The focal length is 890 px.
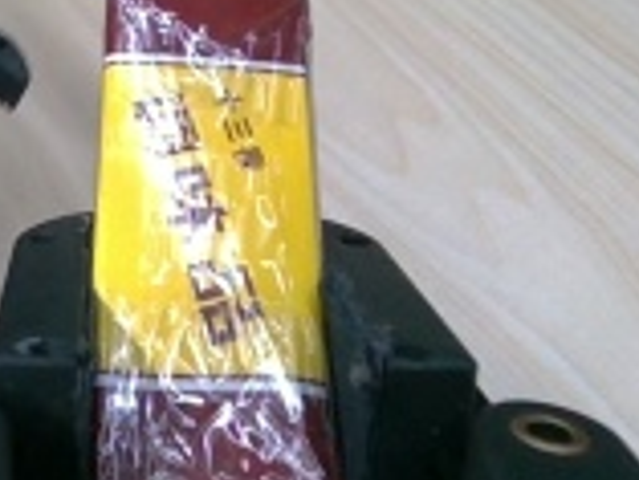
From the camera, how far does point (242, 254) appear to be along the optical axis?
9.1 cm

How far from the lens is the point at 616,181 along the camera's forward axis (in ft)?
0.960

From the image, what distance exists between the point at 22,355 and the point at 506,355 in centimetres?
20.8

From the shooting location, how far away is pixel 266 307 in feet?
0.292

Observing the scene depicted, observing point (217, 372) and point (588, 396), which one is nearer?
point (217, 372)

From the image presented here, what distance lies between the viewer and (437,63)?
0.319m

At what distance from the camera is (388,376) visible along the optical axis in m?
0.077

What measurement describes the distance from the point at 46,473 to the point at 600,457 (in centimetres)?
4.4

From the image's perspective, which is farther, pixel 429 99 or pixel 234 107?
pixel 429 99

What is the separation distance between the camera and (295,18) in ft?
0.350

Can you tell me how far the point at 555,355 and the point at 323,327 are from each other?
0.187 m

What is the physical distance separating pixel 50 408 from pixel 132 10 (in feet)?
0.166

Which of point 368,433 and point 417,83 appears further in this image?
point 417,83

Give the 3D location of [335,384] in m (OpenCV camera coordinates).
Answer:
(0.001, 0.014, 0.087)

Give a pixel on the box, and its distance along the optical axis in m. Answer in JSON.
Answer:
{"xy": [201, 266], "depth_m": 0.089}

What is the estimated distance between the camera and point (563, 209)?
0.946ft

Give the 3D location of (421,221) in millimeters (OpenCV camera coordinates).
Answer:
(29, -6, 288)

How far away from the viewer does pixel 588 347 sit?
0.872ft
